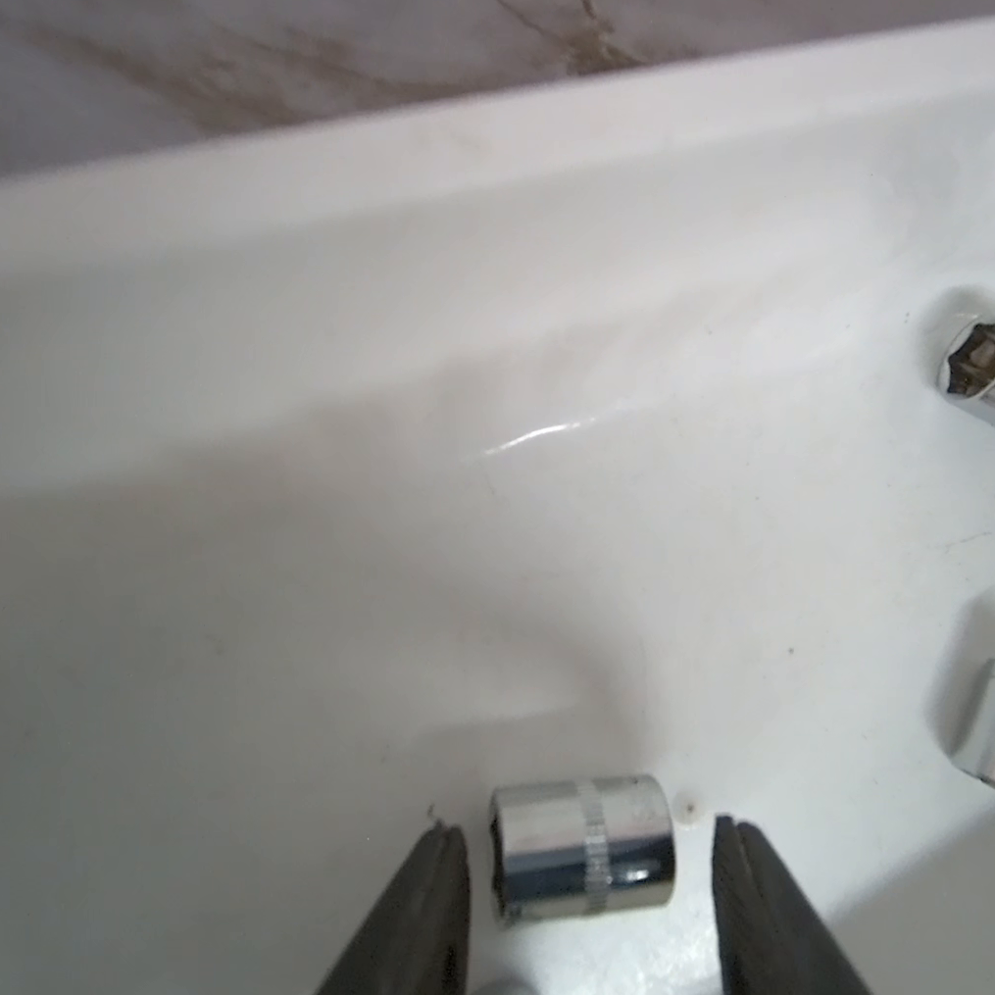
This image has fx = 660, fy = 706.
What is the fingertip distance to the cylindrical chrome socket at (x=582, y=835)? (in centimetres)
0.4 centimetres
